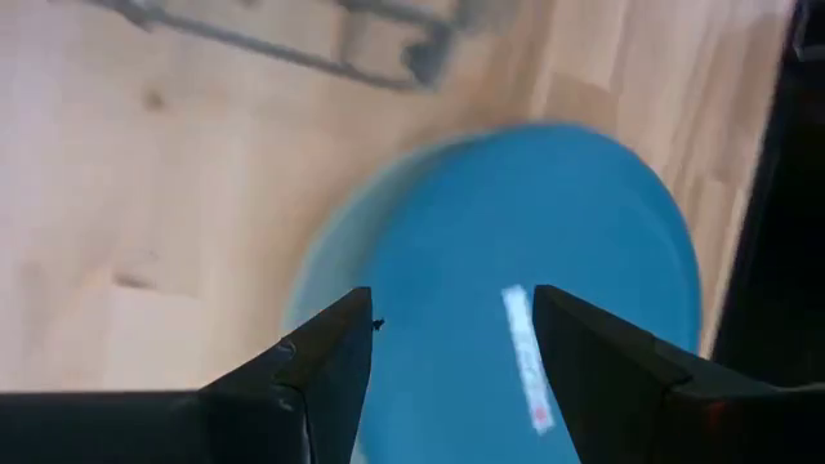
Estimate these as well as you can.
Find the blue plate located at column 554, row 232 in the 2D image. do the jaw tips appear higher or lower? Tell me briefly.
The jaw tips are lower in the 2D image.
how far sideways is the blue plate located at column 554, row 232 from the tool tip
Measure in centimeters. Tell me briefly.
7.0 cm to the right, roughly.
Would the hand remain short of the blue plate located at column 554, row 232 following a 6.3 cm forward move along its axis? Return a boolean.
true
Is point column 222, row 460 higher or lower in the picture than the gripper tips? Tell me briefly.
Point column 222, row 460 is lower in the picture.
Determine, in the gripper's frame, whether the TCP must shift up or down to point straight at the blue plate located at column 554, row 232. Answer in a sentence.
Go down.
